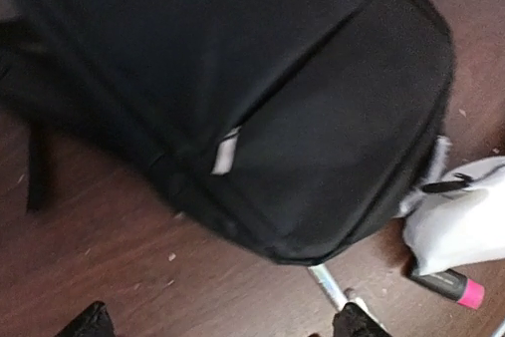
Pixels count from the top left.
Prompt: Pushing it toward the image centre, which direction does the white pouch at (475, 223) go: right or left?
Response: left

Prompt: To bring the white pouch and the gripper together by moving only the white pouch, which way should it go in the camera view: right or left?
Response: left

